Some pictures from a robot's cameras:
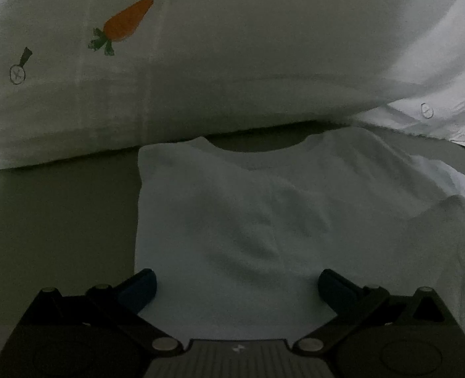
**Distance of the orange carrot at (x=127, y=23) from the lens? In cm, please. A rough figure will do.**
roughly 17 cm

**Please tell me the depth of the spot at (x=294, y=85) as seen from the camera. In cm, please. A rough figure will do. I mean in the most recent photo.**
roughly 25 cm

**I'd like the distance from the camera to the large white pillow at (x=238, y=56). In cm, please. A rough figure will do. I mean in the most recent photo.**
roughly 22 cm

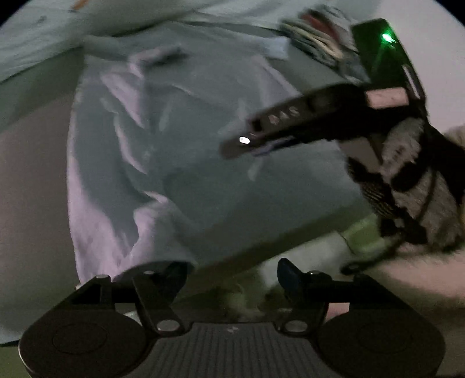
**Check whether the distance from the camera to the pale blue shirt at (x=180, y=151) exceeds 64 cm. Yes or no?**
no

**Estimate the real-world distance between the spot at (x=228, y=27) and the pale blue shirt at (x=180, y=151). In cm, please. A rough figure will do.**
roughly 56 cm

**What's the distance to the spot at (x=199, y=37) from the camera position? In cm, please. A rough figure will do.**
roughly 44 cm

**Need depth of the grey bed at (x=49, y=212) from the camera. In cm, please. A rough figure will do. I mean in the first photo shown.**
roughly 21 cm

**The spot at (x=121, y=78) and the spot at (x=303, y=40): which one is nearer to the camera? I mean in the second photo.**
the spot at (x=121, y=78)

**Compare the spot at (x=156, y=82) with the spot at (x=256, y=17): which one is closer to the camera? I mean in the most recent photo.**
the spot at (x=156, y=82)

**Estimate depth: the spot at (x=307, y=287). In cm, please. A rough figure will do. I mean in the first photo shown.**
roughly 15 cm

